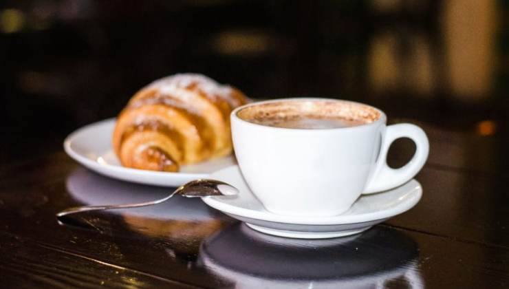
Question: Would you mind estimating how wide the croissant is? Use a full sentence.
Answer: The width across the croissant works out to 79 mm.

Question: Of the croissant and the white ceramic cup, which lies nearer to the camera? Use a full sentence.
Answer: Comparing how far the croissant and the white ceramic cup are from the camera, the nearer is the white ceramic cup.

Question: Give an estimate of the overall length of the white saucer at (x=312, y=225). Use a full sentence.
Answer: In the real world, the longest dimension of the white saucer at (x=312, y=225) is about 132 mm.

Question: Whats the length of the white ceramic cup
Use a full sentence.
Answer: A ruler laid along the white ceramic cup would read about 121 mm.

